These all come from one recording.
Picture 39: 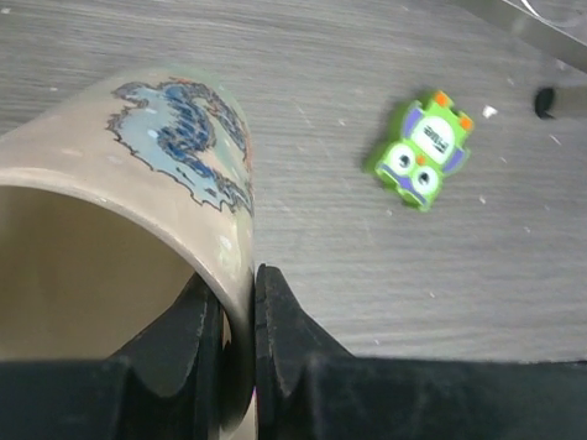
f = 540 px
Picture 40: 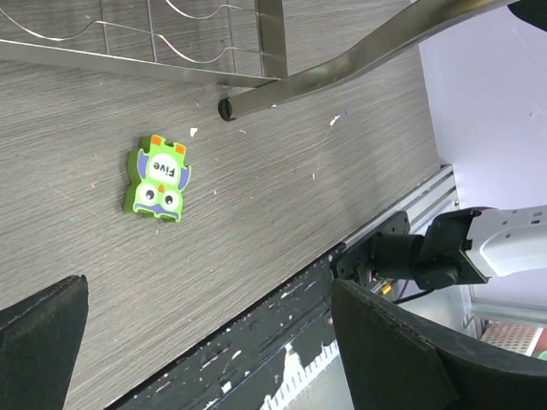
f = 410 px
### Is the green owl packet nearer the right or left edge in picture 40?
Left

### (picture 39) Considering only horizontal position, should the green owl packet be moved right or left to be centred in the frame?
Left

